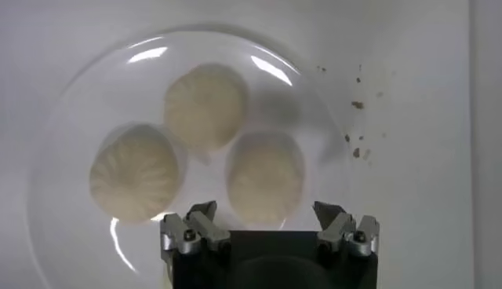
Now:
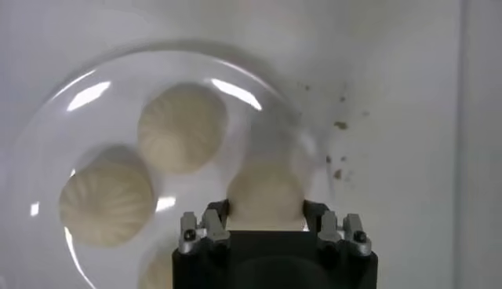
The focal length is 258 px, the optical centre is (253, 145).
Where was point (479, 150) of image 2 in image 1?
out of view
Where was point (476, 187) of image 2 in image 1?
out of view
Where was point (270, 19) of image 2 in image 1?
out of view
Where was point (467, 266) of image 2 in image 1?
out of view
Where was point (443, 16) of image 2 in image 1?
out of view
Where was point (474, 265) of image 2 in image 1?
out of view
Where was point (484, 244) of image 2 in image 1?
out of view
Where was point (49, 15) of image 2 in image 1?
out of view
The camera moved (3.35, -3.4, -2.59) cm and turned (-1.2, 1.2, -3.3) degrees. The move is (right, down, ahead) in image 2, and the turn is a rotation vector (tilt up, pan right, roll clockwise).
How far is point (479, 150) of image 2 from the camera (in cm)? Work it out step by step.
Same point in image 1: out of view, so can't triangulate
Depth by eye ≈ 31.0 cm
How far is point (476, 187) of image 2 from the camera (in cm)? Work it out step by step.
Same point in image 1: out of view, so can't triangulate
Depth by eye ≈ 31.4 cm
